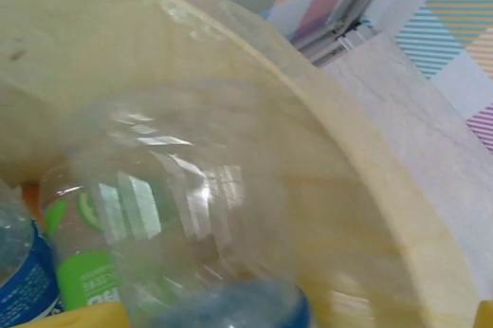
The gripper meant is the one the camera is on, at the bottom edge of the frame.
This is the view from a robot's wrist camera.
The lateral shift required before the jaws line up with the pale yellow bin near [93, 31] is 7.8 cm left.
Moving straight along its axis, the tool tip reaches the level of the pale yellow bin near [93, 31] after 8.2 cm.
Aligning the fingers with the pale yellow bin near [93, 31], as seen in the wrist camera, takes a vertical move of 6.2 cm up.
